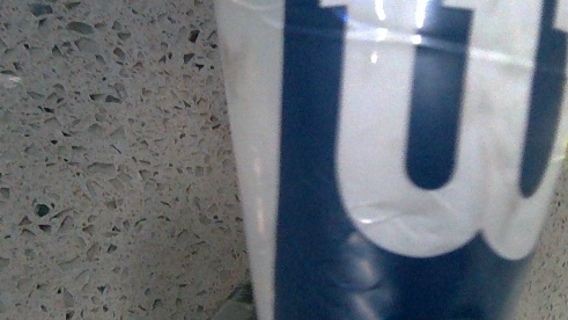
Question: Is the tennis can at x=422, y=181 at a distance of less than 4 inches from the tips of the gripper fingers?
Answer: Yes.

